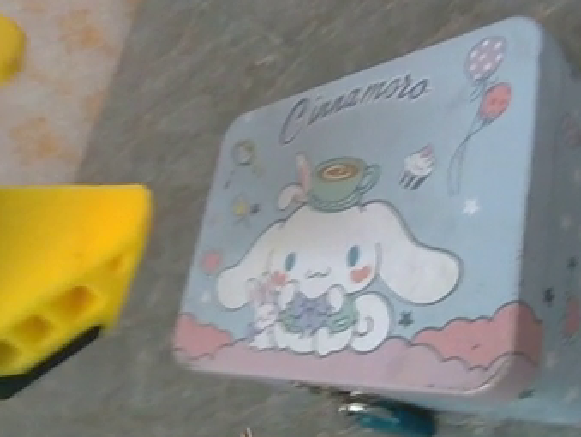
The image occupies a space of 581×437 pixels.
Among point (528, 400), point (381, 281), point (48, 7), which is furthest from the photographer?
point (48, 7)

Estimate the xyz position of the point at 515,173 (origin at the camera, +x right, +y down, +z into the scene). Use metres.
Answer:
(0.069, -0.014, 0.205)

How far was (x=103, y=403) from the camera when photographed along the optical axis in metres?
0.49

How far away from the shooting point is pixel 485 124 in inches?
8.68

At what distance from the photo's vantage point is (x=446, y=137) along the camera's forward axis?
231mm

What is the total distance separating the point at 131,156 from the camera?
618 millimetres

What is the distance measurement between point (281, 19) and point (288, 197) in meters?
0.26

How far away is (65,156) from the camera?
2.546 feet

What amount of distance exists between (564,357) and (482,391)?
3.8 cm

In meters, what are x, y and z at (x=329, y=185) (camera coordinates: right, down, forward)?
(0.016, -0.013, 0.268)

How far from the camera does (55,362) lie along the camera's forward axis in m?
0.18

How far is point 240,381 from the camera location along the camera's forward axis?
384mm

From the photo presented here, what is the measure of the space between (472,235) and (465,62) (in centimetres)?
6.7

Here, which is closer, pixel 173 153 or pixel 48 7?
pixel 173 153

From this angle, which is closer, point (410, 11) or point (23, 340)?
point (23, 340)

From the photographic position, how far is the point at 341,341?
233 millimetres

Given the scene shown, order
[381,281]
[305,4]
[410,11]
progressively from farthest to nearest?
[305,4]
[410,11]
[381,281]

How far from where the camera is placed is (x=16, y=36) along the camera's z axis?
0.13 metres

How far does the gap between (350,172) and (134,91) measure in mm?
455

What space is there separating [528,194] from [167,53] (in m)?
0.50

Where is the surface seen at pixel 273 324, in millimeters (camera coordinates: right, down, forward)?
(-7, 42, 264)

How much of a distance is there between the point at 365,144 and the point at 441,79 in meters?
0.04

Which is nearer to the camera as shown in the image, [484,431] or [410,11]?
[484,431]
